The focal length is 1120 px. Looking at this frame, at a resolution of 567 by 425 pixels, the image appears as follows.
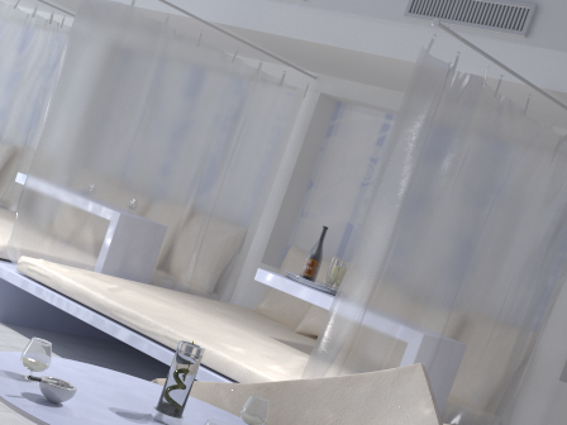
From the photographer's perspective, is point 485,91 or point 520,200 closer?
point 485,91

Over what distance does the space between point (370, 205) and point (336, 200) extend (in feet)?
9.23

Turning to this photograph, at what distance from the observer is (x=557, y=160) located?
556 cm

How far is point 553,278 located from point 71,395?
402cm

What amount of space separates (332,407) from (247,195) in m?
3.81

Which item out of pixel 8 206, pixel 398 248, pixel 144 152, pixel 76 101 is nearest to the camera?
pixel 398 248

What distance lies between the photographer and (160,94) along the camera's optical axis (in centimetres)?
650

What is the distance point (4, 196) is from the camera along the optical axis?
8.63 m

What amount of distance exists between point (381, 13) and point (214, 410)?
3.59 metres

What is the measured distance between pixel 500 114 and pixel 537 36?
0.60m

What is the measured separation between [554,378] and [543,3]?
1.98m

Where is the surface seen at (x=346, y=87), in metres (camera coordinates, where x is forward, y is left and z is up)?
(7.33, -0.40, 0.80)

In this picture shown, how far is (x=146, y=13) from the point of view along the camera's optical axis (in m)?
7.37

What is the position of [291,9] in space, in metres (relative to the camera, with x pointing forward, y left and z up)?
(6.40, -0.04, 1.14)

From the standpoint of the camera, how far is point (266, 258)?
748 cm

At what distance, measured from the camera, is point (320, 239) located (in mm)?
5933

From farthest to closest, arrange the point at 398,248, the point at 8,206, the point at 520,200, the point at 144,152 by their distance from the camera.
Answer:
the point at 8,206, the point at 144,152, the point at 520,200, the point at 398,248

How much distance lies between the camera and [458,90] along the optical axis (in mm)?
4772

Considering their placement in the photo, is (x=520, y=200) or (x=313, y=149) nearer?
(x=520, y=200)

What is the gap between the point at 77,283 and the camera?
556 cm

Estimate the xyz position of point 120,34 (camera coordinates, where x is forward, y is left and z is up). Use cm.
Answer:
(621, 90, 98)

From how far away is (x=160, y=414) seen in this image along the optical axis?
250 cm

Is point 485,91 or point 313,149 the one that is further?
point 313,149
